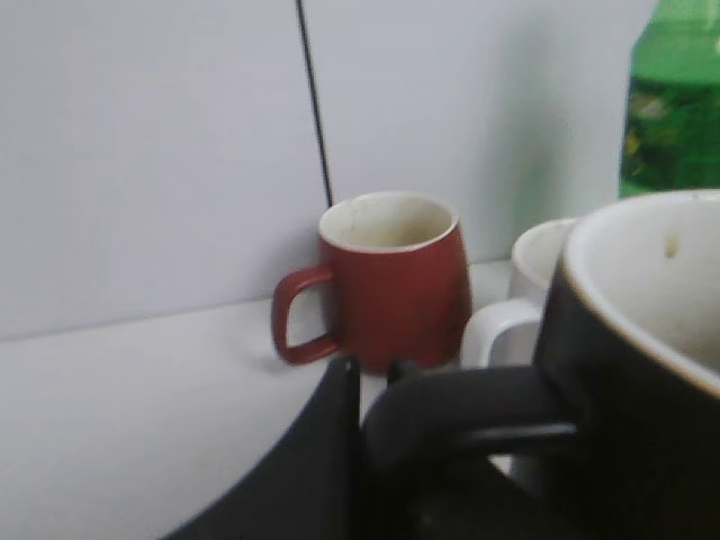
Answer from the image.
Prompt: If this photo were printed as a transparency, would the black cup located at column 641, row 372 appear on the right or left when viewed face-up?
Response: right

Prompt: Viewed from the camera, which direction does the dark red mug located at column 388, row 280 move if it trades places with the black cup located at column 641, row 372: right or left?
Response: right

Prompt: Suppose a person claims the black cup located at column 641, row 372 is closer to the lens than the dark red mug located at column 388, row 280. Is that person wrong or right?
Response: right

